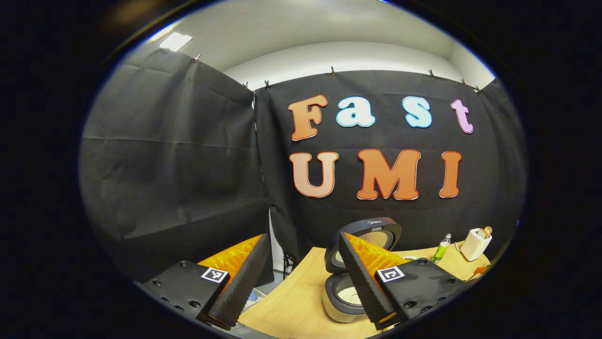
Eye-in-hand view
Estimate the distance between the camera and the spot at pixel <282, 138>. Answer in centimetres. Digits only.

107.0

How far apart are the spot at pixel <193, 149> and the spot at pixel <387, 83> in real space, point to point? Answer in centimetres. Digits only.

118.9

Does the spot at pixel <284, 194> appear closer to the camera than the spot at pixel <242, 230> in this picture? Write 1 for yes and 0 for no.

0

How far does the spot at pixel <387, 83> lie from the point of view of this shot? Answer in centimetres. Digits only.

69.1

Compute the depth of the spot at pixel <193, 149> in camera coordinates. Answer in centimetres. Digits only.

56.4

